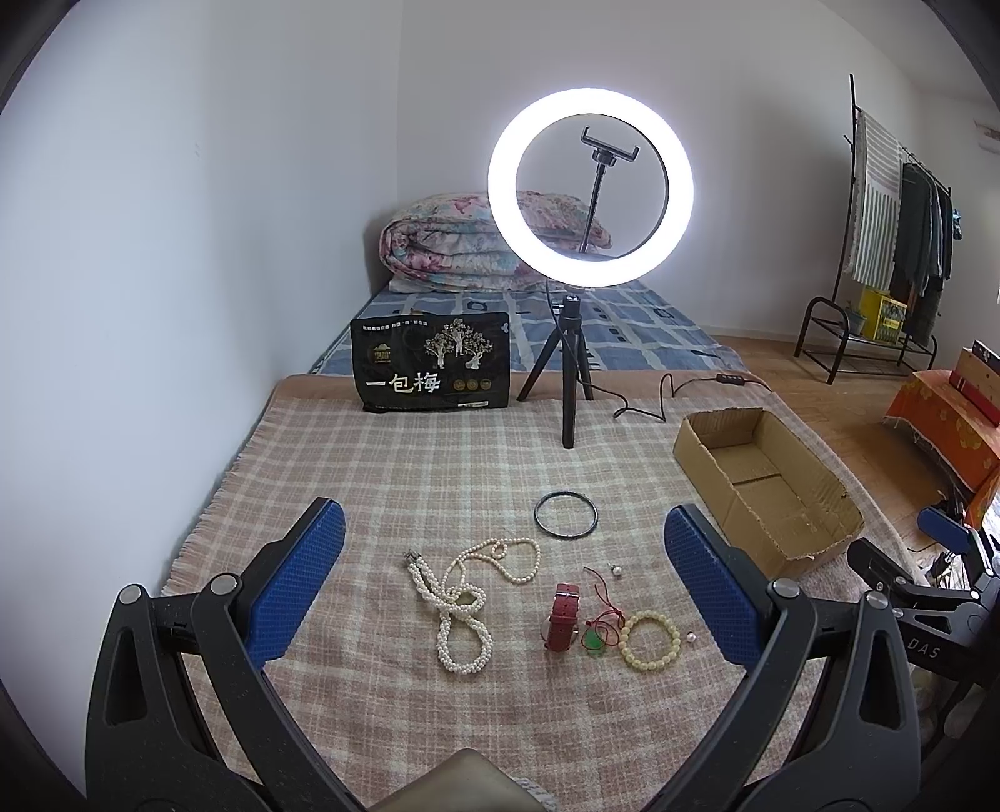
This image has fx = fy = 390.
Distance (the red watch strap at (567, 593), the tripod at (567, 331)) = 13.7 inches
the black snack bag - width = 5.7 inches
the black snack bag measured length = 9.3 inches
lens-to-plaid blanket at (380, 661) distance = 10.1 inches
